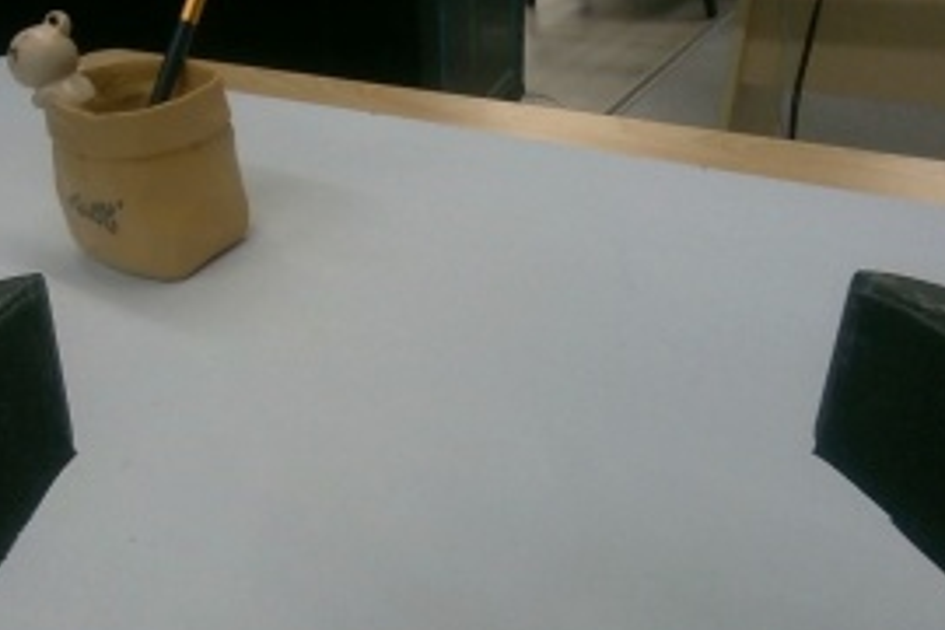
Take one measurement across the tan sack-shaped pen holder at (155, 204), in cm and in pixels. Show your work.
Actual span: about 7.4 cm
Edges: (59, 180), (231, 147)
Span in the image = sqrt((231 - 59)^2 + (180 - 147)^2) = 175 px
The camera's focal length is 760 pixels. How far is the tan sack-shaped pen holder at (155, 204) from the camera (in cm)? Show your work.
Distance from the camera = focal length * actual span / span in the image = 760 * 7.4 / 175 = 32.1 cm
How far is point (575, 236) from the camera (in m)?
0.337
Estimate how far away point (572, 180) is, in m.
0.383
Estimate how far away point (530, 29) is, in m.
3.138
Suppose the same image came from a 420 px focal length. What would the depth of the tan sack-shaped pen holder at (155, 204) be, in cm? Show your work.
Distance from the camera = focal length * actual span / span in the image = 420 * 7.4 / 175 = 17.8 cm
